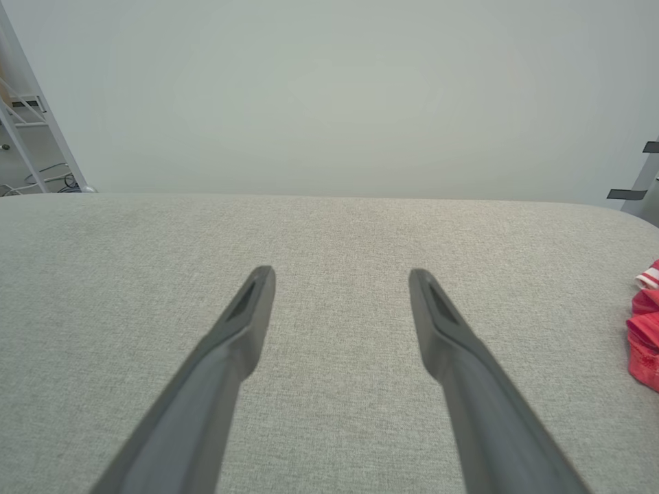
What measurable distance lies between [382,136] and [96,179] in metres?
0.70

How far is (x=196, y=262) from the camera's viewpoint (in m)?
0.35

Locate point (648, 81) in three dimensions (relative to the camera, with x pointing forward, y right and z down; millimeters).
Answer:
(505, 500, -259)

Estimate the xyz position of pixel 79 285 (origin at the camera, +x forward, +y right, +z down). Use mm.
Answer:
(330, -248, 38)

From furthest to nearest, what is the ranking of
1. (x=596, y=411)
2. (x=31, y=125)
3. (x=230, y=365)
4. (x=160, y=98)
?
(x=31, y=125) → (x=160, y=98) → (x=596, y=411) → (x=230, y=365)

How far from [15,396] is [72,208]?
32.1 cm

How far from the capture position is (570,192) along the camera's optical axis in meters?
0.64

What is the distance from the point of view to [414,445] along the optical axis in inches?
8.18

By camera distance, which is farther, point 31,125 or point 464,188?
point 31,125

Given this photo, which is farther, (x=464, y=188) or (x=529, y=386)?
(x=464, y=188)

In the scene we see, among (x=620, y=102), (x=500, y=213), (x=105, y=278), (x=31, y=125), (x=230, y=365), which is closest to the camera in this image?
(x=230, y=365)

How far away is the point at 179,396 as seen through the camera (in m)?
0.07

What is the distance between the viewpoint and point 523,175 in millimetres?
633

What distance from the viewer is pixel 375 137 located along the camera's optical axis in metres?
0.63

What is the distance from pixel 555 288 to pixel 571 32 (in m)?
0.43

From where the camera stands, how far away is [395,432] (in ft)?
0.70

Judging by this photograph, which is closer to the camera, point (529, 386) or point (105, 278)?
point (529, 386)

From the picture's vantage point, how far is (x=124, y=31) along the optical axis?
0.59 metres

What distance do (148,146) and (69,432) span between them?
0.65 m

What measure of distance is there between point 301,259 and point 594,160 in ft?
1.92

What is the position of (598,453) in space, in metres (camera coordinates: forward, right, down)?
(0.199, 0.165, 0.127)

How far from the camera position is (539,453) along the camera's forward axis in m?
0.06

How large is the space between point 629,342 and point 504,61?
45.8 centimetres
